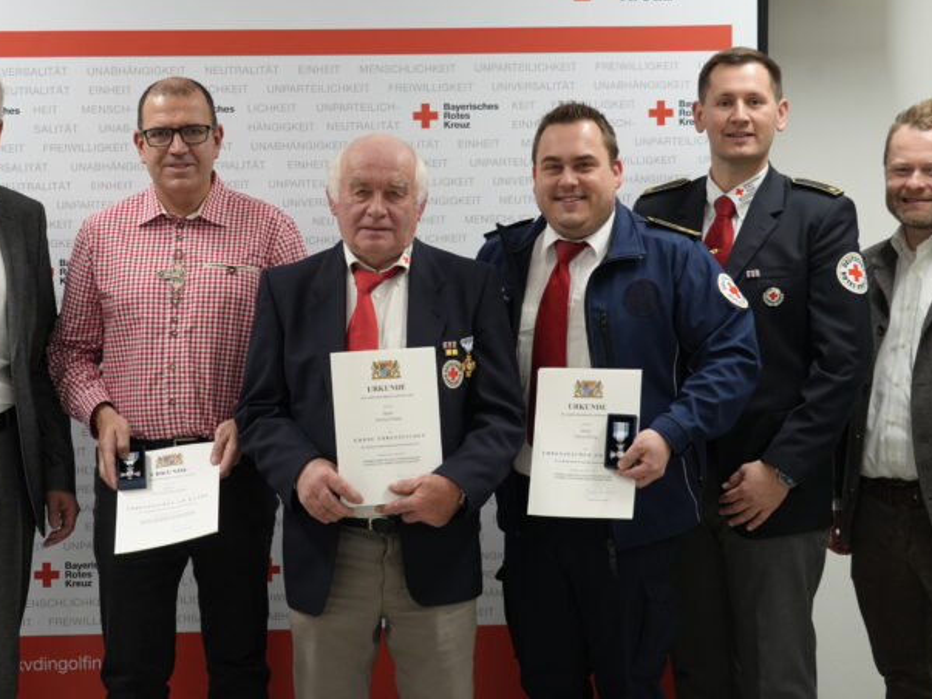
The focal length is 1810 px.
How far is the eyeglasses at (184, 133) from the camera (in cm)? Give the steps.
Opposite edges: (141, 136), (213, 132)
Actual size: about 14.9 cm
Size in pixels = sqrt((213 - 141)^2 + (136 - 132)^2) = 72 px
Distance = focal length * actual size / size in pixels = 1810 * 14.9 / 72 = 374.6 cm
